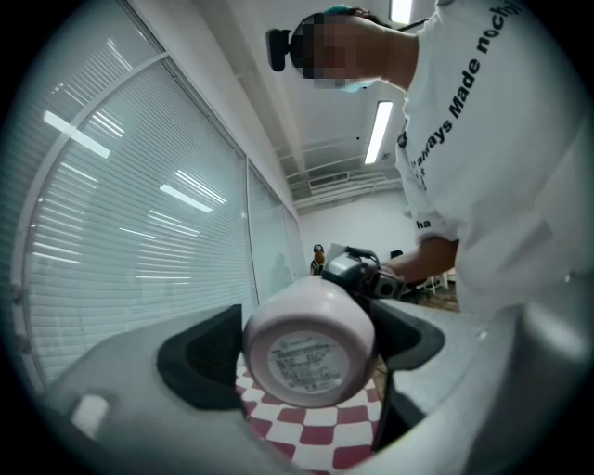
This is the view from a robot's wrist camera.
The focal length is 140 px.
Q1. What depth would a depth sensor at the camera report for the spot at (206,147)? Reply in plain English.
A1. It's about 2.4 feet away.

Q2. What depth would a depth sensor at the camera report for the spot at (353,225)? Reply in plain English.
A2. It's about 11.7 feet away.

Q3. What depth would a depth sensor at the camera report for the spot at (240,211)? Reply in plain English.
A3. It's about 3.5 feet away.

